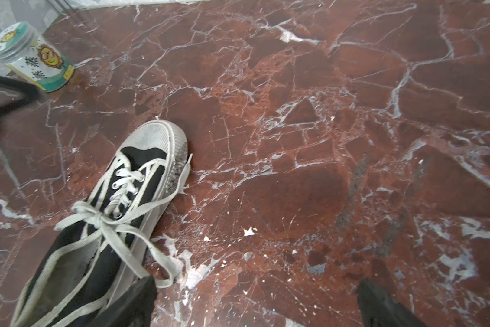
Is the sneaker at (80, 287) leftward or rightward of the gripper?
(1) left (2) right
(1)
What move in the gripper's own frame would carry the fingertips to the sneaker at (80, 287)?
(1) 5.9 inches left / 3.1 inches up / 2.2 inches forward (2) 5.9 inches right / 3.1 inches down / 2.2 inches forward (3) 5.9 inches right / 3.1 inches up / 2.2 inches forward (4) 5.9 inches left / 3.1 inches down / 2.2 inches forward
(4)
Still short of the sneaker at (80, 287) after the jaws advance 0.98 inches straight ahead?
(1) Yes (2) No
(1)
